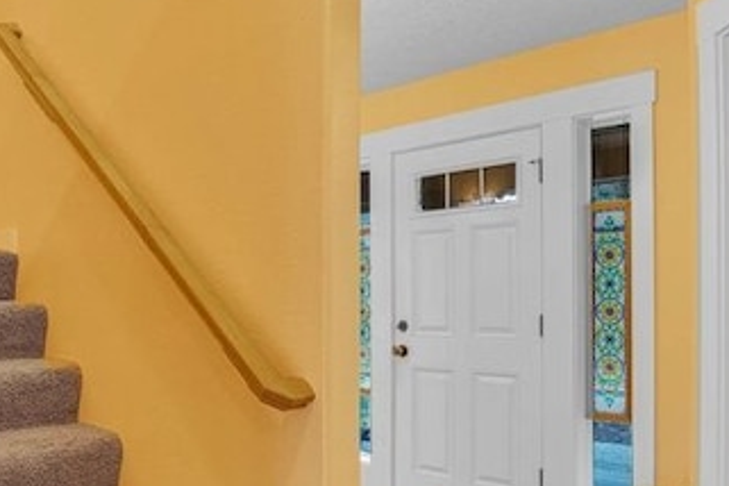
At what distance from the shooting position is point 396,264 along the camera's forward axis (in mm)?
3787

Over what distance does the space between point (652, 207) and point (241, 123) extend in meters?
2.11

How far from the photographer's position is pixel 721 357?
6.78 feet

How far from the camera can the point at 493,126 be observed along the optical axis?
11.3 ft

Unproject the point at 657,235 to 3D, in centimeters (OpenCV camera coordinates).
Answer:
(132, -3, 291)

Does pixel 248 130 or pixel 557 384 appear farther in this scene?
pixel 557 384

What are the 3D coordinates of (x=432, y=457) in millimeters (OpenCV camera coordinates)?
(382, 1207, 3515)

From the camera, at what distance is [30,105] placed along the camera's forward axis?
2314 mm

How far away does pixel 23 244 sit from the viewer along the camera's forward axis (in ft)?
7.60

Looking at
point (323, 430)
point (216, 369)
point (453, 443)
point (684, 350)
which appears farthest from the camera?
point (453, 443)

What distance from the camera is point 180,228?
5.50ft

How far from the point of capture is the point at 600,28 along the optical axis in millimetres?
3091

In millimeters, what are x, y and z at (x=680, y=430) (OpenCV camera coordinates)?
(1383, 826, 2753)

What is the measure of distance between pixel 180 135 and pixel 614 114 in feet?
7.15

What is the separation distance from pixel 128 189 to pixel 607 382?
241 cm

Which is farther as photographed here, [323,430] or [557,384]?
[557,384]

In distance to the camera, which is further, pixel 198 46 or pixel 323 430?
pixel 198 46

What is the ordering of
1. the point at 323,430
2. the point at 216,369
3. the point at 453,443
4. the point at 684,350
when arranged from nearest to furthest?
the point at 323,430 < the point at 216,369 < the point at 684,350 < the point at 453,443

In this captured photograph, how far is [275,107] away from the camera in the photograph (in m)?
1.45

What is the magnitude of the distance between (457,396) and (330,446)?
7.43 ft

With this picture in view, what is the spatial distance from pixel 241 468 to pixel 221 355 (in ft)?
0.88

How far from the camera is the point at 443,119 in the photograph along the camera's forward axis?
3.69 metres

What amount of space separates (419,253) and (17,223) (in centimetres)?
206
